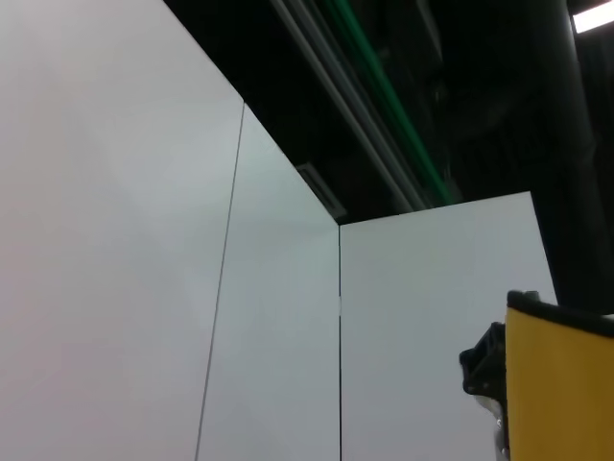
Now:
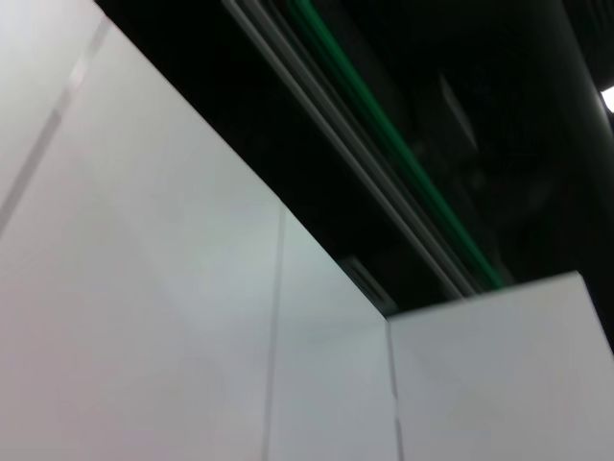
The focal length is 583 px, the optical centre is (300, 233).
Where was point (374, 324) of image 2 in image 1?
[326, 229]
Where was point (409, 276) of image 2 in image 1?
[362, 185]
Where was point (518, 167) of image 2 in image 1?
[480, 83]
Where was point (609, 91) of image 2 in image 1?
[579, 11]
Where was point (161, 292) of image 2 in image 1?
[110, 181]
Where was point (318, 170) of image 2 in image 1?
[279, 68]
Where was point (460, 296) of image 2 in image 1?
[409, 209]
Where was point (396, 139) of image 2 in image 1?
[363, 42]
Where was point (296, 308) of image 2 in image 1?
[251, 208]
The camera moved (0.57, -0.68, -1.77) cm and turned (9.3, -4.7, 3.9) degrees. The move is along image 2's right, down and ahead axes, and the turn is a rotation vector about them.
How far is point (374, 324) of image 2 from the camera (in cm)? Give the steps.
In image 1: (326, 229)
Lens distortion: small
With the camera's turn undone = (326, 229) rotated by (-9.3, 4.7, -3.9) degrees = (378, 321)
Disparity in x = 378 − 374 = 4 px, too small to triangulate
Estimated depth ≈ 121.9 cm
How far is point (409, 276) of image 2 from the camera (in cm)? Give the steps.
In image 1: (362, 185)
Lens distortion: small
With the camera's turn undone = (362, 185) rotated by (-9.3, 4.7, -3.9) degrees = (411, 274)
Disparity in x = 411 − 409 = 2 px, too small to triangulate
Estimated depth ≈ 326.4 cm
